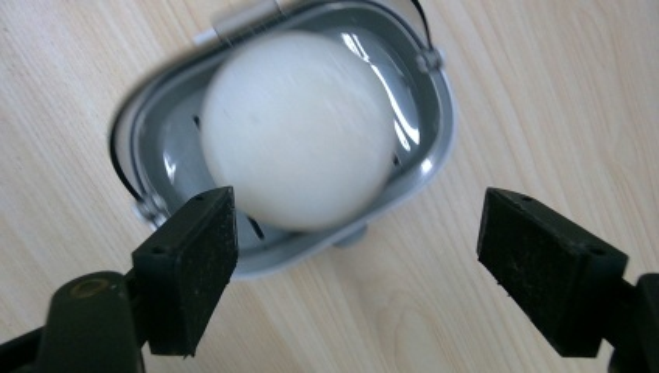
* **the holder at <435, 117> depth (centimetres):** 18.5
* **the table at <543, 94> depth (centimetres):** 19.8
* **point <600, 20> depth (centimetres):** 19.9
* **point <196, 92> depth (centimetres):** 16.5
